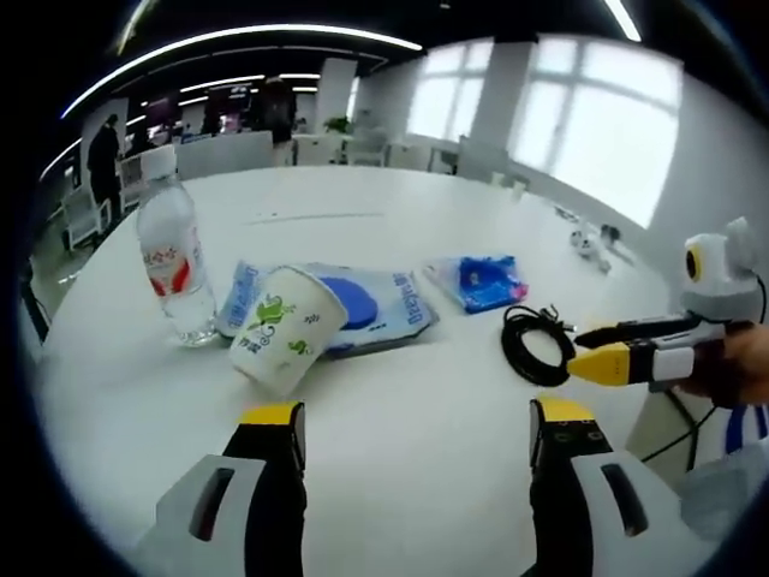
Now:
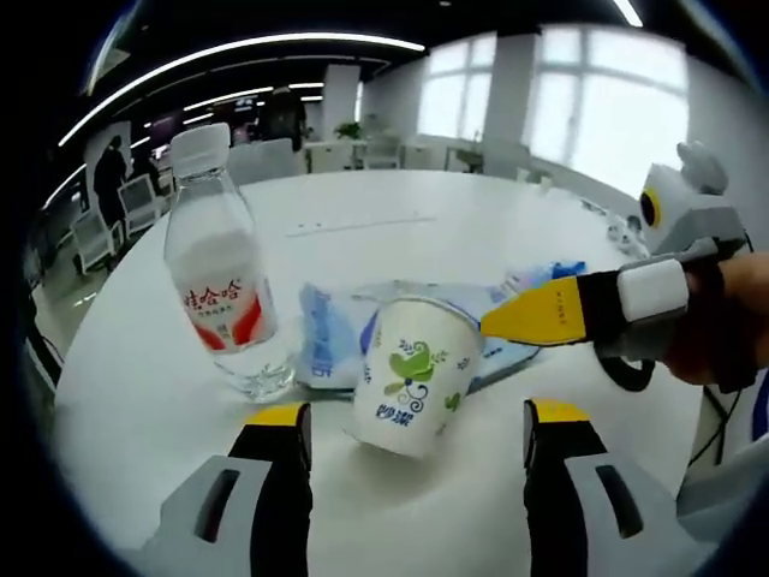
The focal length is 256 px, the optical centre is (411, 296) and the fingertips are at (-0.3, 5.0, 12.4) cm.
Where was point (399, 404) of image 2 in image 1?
[253, 337]
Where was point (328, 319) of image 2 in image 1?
[251, 288]
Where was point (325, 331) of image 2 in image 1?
[246, 297]
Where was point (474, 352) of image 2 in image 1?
[328, 313]
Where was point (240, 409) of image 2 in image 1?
[178, 351]
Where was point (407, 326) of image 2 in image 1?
[274, 285]
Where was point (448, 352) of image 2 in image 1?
[298, 307]
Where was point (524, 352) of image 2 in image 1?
[406, 330]
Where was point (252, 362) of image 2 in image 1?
[185, 309]
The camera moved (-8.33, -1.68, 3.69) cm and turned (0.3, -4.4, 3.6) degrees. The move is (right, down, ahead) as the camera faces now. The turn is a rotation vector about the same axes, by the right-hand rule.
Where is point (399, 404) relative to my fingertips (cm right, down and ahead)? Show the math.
In image 1: (253, 337)
Lens distortion: too large to triangulate
Depth ≈ 11.3 cm
Right of the camera ≈ -0.5 cm
Down from the camera ≈ 5.1 cm
Offset = (right, down, depth) - fingertips = (-0.5, 5.1, 11.3) - (-0.3, 5.0, 12.4) = (-0.2, 0.1, -1.1) cm
Between the fingers? yes
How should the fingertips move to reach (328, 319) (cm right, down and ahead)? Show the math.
In image 1: (251, 288)
Lens distortion: too large to triangulate
Depth ≈ 21.5 cm
Right of the camera ≈ -7.2 cm
Down from the camera ≈ 2.0 cm
Offset = (right, down, depth) - fingertips = (-7.2, 2.0, 21.5) - (-0.3, 5.0, 12.4) = (-6.9, -3.0, 9.1) cm
Between the fingers? no
